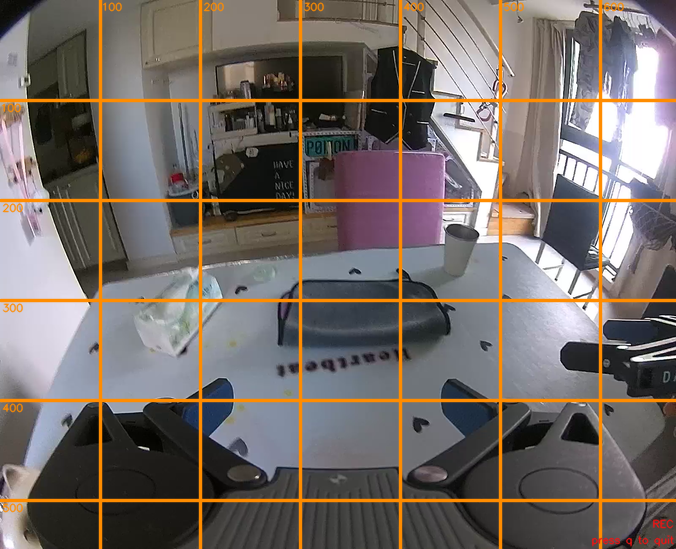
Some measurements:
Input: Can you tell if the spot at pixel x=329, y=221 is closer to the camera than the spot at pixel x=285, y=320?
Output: no
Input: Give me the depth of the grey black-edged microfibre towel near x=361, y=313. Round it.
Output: 59 cm
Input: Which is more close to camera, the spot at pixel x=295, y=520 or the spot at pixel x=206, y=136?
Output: the spot at pixel x=295, y=520
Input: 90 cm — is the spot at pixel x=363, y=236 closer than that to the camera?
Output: no
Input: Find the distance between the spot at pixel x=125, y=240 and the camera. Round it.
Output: 201 cm
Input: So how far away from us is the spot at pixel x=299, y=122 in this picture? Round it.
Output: 201 cm
